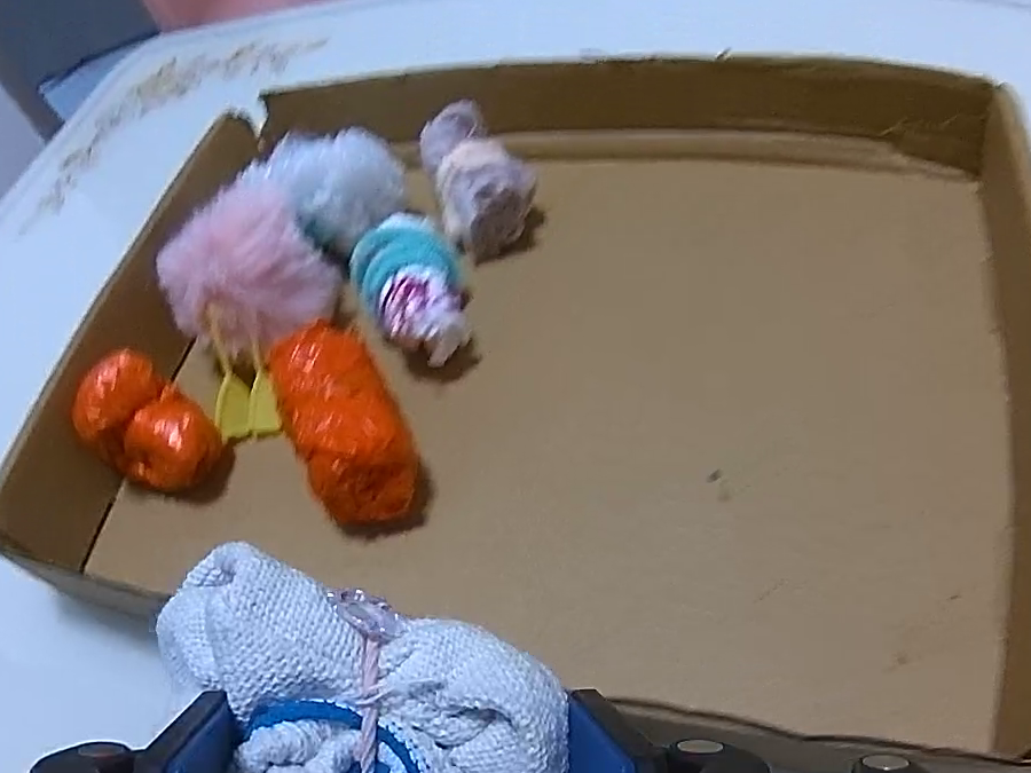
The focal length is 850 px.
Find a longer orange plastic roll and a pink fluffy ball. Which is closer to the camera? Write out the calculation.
Longer orange plastic roll: pixel (345, 424), depth ≈ 25.4 cm
Pink fluffy ball: pixel (243, 274), depth ≈ 28.1 cm
Compare the depths: 25.4 < 28.1
Closer to the camera: longer orange plastic roll
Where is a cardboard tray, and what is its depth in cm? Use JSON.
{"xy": [758, 450], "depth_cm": 24.1}
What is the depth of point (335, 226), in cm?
30.0
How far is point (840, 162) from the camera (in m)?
0.270
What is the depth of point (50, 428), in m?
0.283
